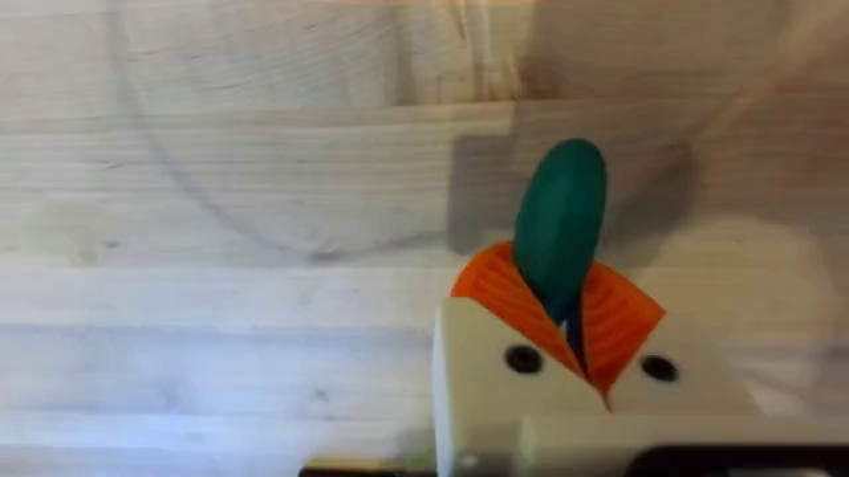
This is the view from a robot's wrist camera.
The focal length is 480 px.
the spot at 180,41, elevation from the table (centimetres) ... 0
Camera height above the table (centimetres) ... 22
